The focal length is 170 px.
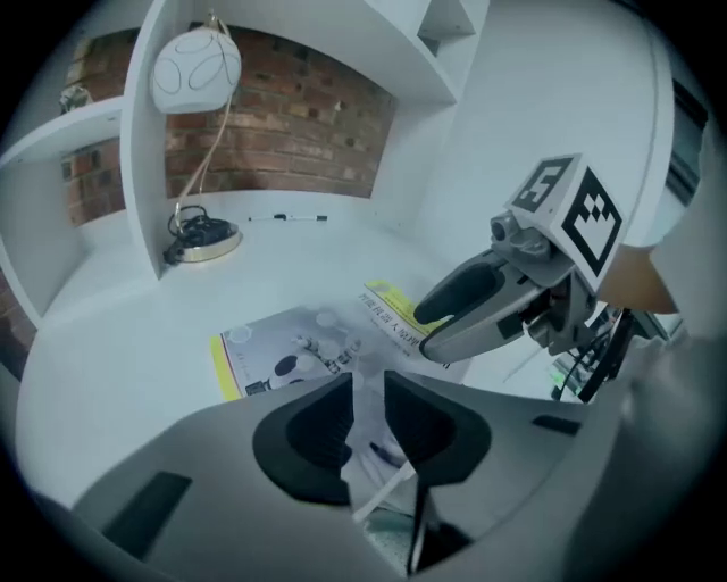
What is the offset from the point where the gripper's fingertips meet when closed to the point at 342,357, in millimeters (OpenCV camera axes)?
(-30, 13, 48)

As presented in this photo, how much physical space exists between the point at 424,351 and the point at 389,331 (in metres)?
0.079

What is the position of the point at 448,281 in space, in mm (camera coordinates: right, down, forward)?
(91, -8, 178)

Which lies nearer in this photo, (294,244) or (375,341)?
(375,341)

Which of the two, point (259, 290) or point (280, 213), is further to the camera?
point (280, 213)

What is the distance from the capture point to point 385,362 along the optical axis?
0.167m

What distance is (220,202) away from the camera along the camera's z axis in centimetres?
32.6

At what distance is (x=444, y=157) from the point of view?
17.48 inches

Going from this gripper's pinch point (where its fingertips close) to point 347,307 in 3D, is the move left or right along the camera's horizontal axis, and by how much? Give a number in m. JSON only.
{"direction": "left", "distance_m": 0.031}

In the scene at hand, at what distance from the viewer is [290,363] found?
0.450 feet

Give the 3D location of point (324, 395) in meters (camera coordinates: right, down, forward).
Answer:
(-0.021, 0.054, 0.078)

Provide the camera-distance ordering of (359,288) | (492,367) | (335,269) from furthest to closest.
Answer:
1. (492,367)
2. (335,269)
3. (359,288)

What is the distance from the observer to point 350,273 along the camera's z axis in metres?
0.298

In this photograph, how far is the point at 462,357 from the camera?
0.116m

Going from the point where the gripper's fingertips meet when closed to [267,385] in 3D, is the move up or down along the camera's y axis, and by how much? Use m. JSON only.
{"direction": "down", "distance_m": 0.024}

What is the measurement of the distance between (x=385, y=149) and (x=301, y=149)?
1.080 feet

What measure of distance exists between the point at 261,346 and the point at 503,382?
104.8 cm

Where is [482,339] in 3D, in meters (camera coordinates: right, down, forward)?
(0.082, 0.036, 0.105)

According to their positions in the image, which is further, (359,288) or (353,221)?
(353,221)

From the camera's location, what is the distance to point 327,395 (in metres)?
0.080

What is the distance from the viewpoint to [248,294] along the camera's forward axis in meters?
0.200

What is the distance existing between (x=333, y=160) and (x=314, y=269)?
19.75 inches

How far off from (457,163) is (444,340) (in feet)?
1.897

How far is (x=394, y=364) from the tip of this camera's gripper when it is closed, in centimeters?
6.6

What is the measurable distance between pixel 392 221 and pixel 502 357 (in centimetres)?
80.7

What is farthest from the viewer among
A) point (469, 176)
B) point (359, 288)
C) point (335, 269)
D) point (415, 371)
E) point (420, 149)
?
point (420, 149)

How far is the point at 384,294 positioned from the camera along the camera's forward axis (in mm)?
261
